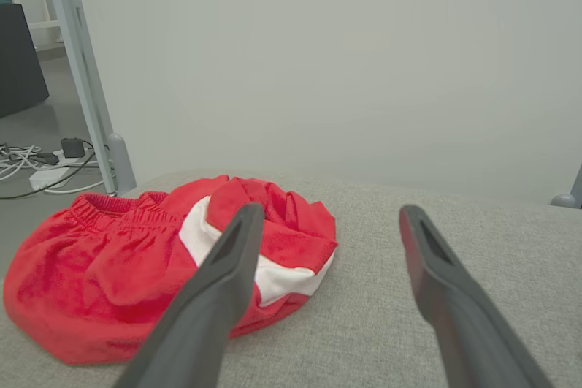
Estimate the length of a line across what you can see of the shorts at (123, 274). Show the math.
Actual size ≈ 21.2 cm
Edges: (3, 291), (337, 245)
Apparent size = sqrt((337 - 3)^2 + (291 - 245)^2) = 337 px
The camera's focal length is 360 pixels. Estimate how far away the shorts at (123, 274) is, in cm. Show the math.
Depth = focal length * actual size / apparent size = 360 * 21.2 / 337 = 22.6 cm
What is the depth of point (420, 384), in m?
0.191
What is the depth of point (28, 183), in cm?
105.3
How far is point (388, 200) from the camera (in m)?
0.375
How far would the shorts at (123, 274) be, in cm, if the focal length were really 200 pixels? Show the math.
Depth = focal length * actual size / apparent size = 200 * 21.2 / 337 = 12.6 cm
